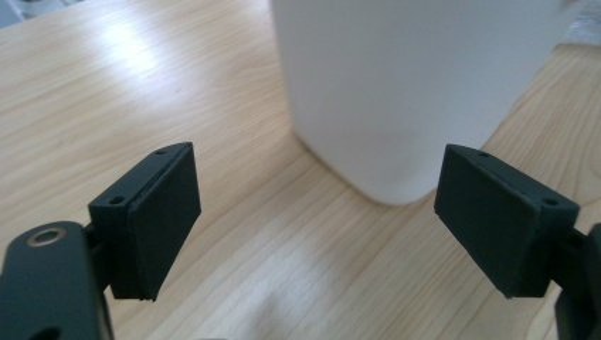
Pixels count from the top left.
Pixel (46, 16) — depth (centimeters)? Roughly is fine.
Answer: 35
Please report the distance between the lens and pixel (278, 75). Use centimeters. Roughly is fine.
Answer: 25
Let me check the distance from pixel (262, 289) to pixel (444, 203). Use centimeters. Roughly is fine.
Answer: 9
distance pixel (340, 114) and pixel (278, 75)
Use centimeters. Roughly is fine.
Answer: 13
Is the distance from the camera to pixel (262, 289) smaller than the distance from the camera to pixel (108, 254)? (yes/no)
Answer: No
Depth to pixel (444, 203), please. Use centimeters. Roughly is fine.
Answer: 10
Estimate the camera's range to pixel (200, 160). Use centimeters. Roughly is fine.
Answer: 20
